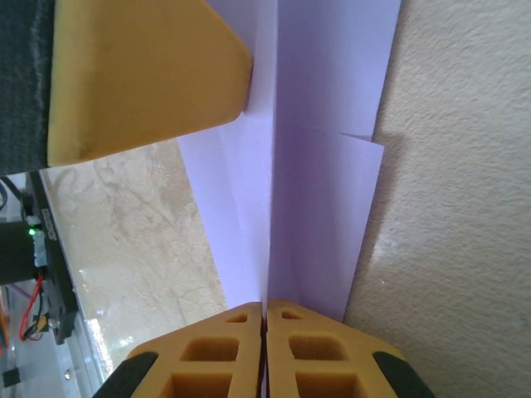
- Own-frame vertical gripper shift toward the paper at (283, 177): up
- tool tip to the paper at (283, 177) along axis: 0.6 in
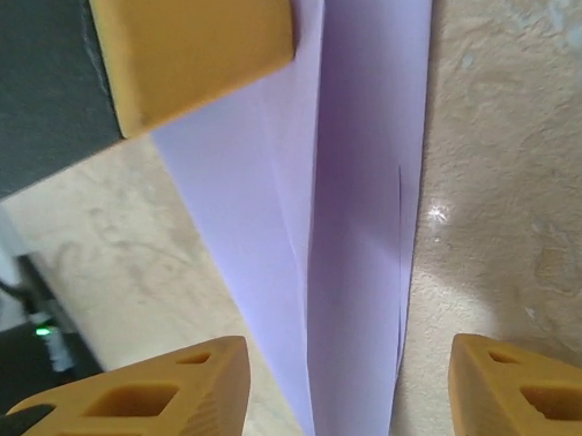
- Own-frame vertical gripper shift toward the paper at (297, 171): up
- tool tip to the paper along axis: 1.8 in
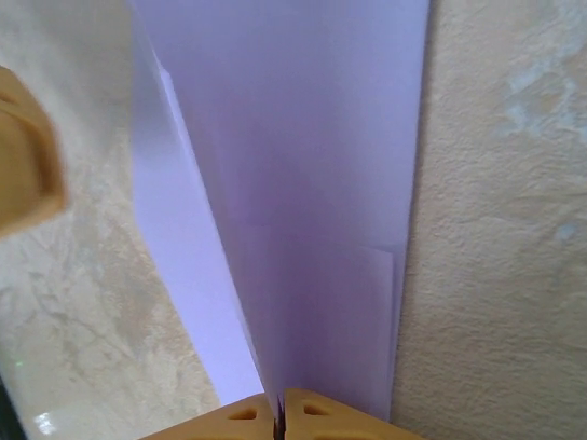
- Own-frame vertical gripper shift toward the lavender paper sheet at (295, 94): up
- tool tip to the lavender paper sheet at (295, 94) along axis: 1.0 in
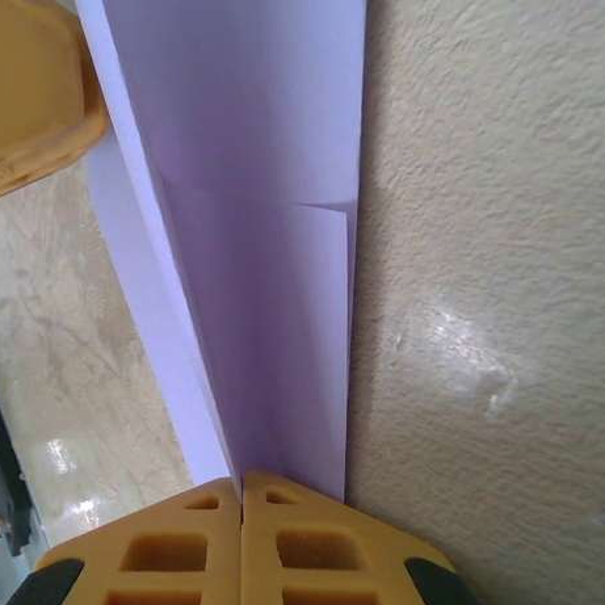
- Own-frame vertical gripper shift toward the paper at (235, 97): up
- tool tip to the paper at (235, 97) along axis: 0.3 in
